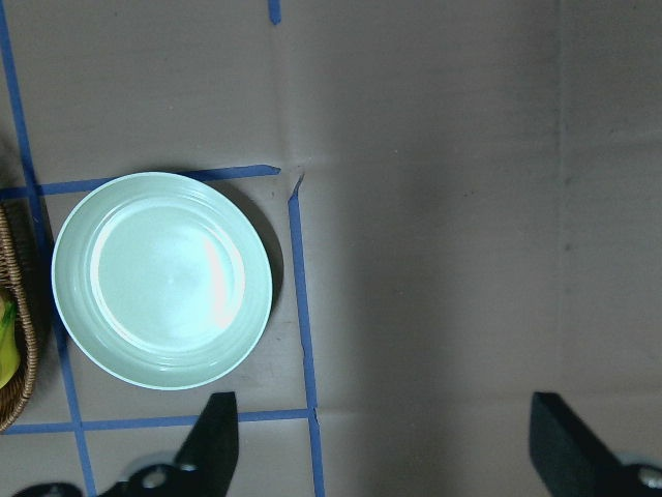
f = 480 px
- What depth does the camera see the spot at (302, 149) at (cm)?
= 42
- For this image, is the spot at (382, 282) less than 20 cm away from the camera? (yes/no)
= no
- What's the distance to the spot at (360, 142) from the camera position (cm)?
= 42
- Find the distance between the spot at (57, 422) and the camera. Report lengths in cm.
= 47
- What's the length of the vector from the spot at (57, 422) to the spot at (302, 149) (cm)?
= 36
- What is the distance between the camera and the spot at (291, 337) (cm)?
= 45
